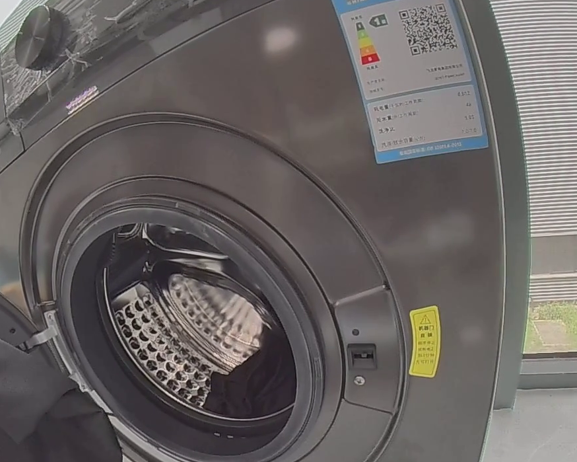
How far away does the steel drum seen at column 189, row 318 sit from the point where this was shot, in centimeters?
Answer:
~59.7 centimeters
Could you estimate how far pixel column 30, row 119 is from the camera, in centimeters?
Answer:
~27.6 centimeters
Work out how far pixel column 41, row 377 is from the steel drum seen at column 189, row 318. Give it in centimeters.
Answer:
~41.5 centimeters
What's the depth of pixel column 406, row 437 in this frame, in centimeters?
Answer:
~25.3 centimeters
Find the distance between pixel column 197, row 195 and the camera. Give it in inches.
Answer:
~10.5 inches
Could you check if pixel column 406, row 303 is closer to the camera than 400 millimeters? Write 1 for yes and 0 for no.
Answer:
1
